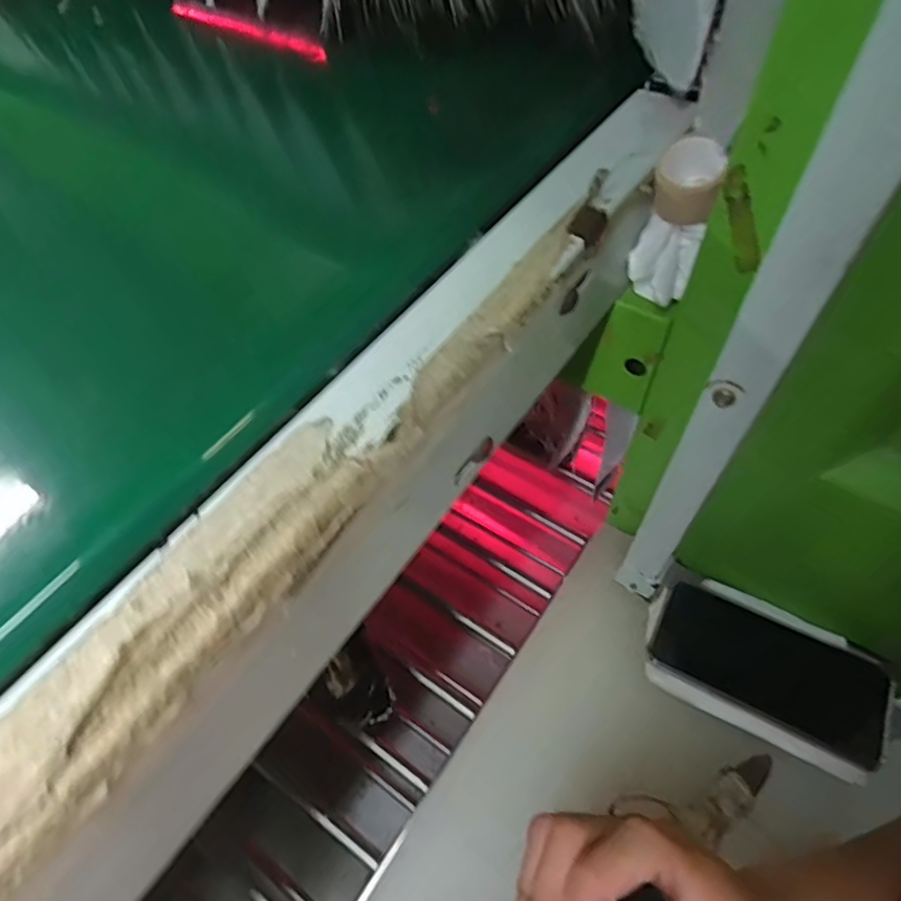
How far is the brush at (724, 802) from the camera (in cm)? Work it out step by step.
Edge pixels: (766, 754), (694, 838)
True size across the line of sight ≈ 7.5 cm
Size in the image = √((766 − 694)² + (838 − 754)²) = 111 px
Focal length ≈ 610 px
Distance = focal length × true size ÷ size in the image = 610 × 7.5 ÷ 111 = 41.2 cm
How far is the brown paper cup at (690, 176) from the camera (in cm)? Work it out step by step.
Edge pixels: (690, 135), (690, 225)
True size across the line of sight ≈ 4.4 cm
Size in the image = 225 − 135 = 90 px
Distance = focal length × true size ÷ size in the image = 610 × 4.4 ÷ 90 = 29.8 cm
